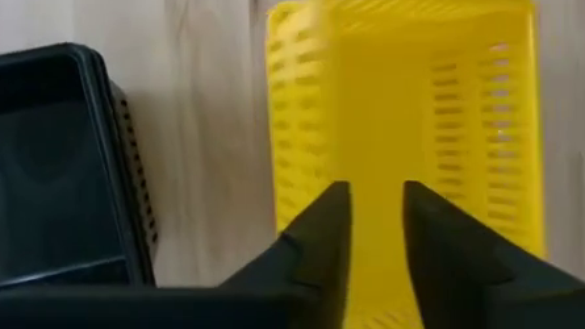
How much do the fingers need to go left or right to get in line with the black basket at (38, 205)? Report lengths in inches.
Answer: Left by 6.6in
Does the robot need to move its hand up or down, as its camera sees things, to point at the black basket at (38, 205)?
Answer: Down
How much reach is still needed along the approach axis to get level with the black basket at (38, 205)? Report lengths in inches.
Answer: About 3.7in
